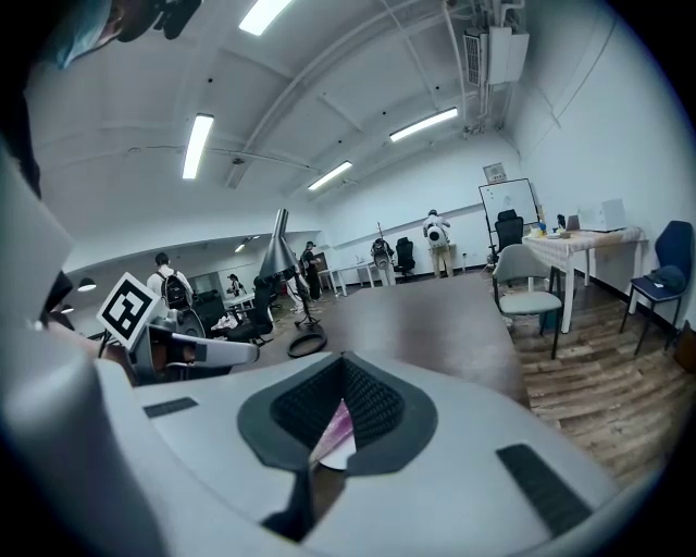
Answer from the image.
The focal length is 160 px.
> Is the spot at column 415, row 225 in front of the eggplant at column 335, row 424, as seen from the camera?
no
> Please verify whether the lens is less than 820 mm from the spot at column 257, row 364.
yes
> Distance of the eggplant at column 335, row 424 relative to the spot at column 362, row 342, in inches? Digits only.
10.8
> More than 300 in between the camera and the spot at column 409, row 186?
no
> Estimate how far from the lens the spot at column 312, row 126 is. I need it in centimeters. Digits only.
234.1
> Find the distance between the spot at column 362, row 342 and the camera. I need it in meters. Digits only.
0.476
